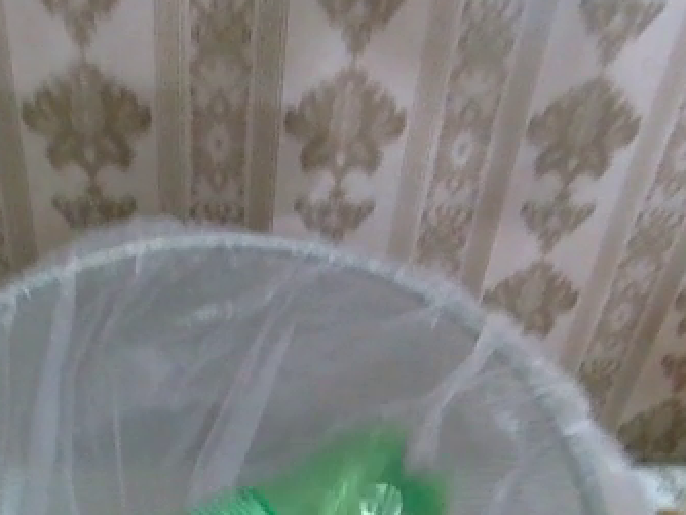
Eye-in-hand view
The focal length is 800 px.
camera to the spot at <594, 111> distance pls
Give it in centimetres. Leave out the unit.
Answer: 46.4
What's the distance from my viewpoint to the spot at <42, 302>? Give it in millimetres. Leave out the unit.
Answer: 345
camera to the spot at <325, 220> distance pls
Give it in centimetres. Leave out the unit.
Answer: 48.9
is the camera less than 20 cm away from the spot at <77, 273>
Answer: Nope
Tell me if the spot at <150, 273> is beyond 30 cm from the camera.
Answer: Yep
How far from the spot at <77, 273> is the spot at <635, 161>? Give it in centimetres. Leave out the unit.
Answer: 33.3
